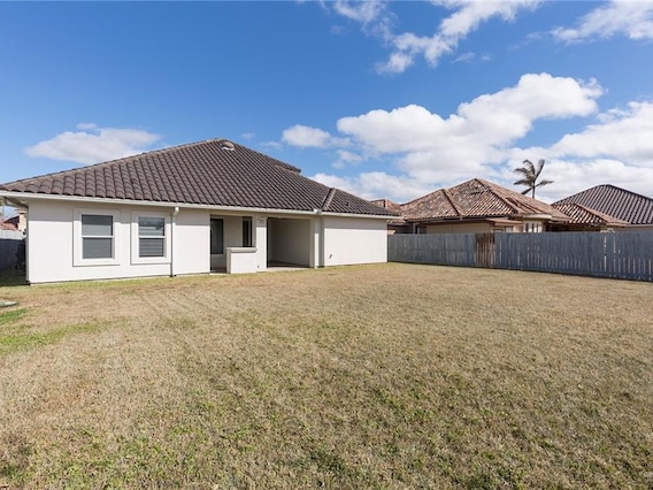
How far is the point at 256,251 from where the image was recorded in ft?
51.7

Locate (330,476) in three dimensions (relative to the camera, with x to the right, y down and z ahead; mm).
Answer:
(32, 1651, 2501)

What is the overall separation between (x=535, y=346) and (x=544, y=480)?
10.2 ft

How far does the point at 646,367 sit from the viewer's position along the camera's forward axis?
4249 mm

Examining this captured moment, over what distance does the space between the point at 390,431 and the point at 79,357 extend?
438 cm

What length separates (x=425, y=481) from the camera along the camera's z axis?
2415 millimetres

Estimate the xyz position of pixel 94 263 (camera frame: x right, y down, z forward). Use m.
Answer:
(-7.90, 0.65, 12.36)

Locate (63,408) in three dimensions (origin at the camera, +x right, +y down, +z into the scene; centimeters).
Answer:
(-256, 160, 354)

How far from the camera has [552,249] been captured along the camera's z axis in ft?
51.3

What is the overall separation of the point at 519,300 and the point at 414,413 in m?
6.73

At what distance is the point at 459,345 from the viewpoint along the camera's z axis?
203 inches

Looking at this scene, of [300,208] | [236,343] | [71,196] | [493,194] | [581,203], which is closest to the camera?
[236,343]

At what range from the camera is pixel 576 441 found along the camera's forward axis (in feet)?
9.21

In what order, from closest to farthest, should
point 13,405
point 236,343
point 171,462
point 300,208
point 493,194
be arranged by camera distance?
point 171,462
point 13,405
point 236,343
point 300,208
point 493,194

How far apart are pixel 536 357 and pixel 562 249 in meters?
13.2

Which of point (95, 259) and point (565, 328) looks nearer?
point (565, 328)

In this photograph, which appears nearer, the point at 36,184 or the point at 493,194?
the point at 36,184

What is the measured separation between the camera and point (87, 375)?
4.34m

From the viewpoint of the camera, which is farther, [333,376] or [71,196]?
[71,196]

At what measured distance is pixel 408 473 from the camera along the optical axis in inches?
98.5

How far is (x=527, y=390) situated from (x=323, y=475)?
2.48m

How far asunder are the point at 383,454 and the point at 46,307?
8680 mm

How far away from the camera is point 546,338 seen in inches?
215
